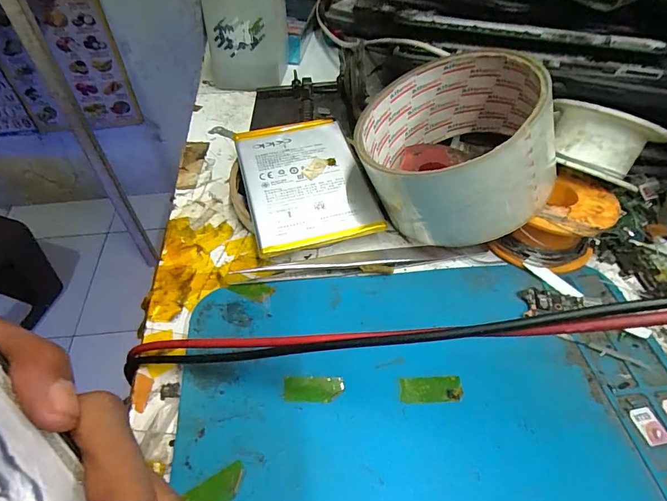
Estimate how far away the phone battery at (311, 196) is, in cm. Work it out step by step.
Endpoints: (247, 204), (365, 176)
Physical size ≈ 6.5 cm
Size in pixels = √((365 - 247)² + (204 - 176)²) = 121 px
Focal length ≈ 400 px
Depth = focal length × physical size / size in pixels = 400 × 6.5 / 121 = 21.5 cm
